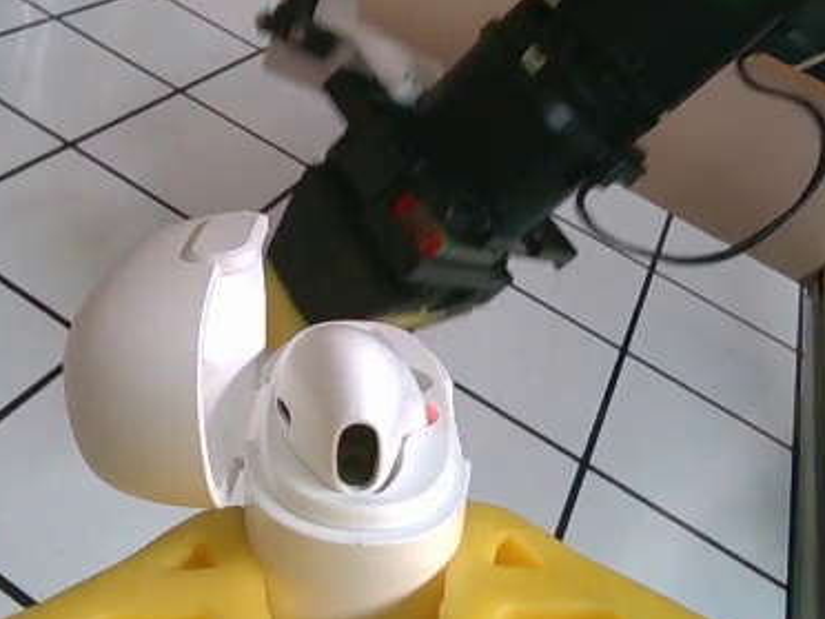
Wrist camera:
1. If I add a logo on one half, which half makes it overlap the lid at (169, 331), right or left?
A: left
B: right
A
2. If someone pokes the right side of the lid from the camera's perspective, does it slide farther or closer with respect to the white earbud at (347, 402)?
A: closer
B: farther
B
